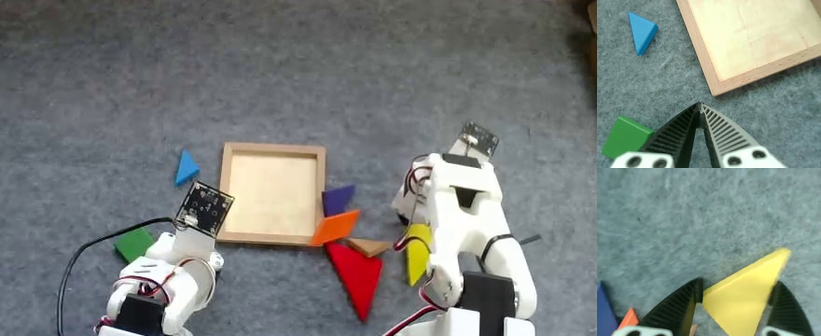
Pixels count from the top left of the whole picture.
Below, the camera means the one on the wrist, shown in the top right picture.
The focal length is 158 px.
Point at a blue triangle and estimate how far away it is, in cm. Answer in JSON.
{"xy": [641, 31], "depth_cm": 15.0}
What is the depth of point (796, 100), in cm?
12.8
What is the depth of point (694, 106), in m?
0.124
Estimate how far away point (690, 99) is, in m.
0.141
